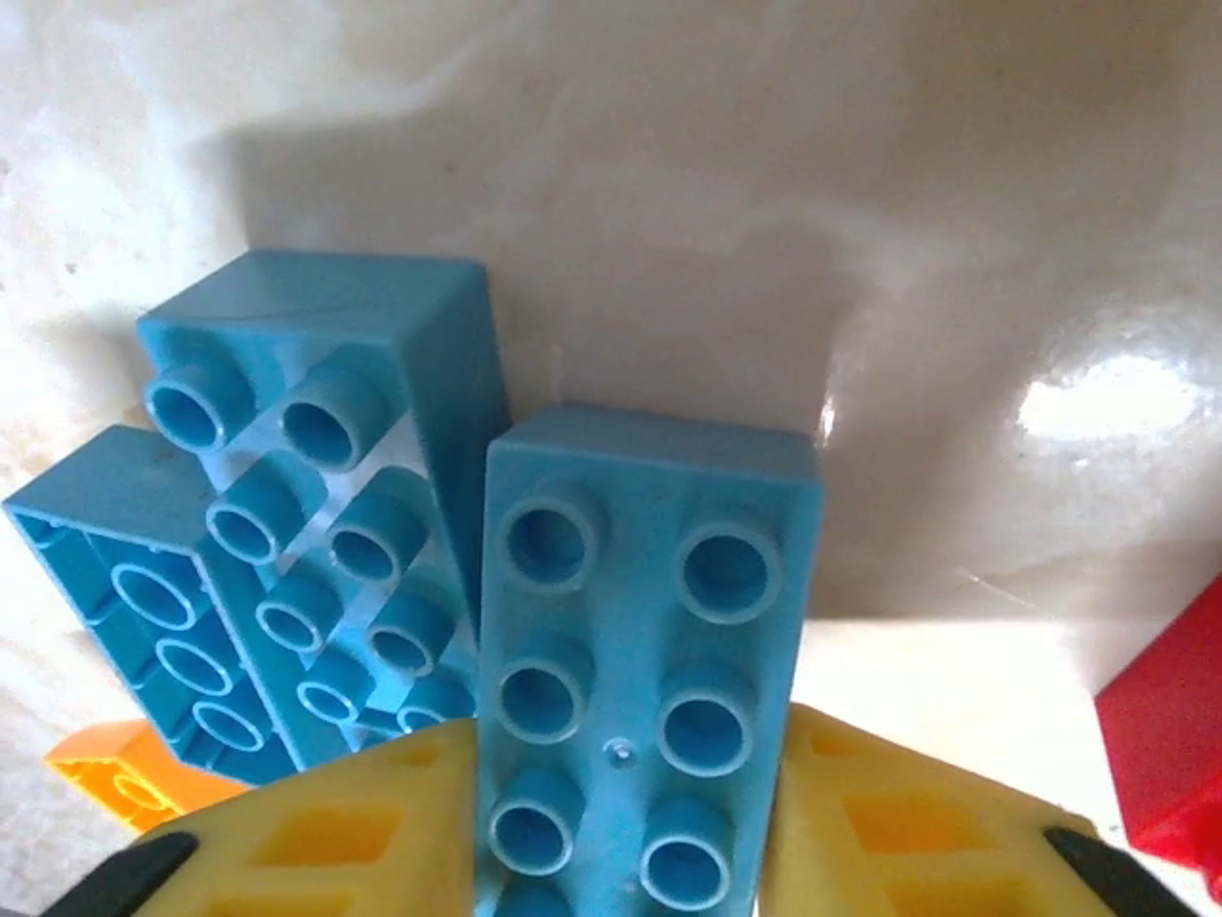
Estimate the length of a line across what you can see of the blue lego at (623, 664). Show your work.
Physical size: about 3.1 cm
Opposite edges: (482, 659), (793, 671)
Size in the image = sqrt((793 - 482)^2 + (671 - 659)^2) = 311 px
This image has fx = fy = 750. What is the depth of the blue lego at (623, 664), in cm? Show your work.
Depth = focal length * physical size / size in the image = 750 * 3.1 / 311 = 7.5 cm
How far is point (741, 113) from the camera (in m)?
0.066
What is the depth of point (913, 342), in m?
0.074
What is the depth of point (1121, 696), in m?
0.089
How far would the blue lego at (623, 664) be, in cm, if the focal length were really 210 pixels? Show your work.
Depth = focal length * physical size / size in the image = 210 * 3.1 / 311 = 2.1 cm
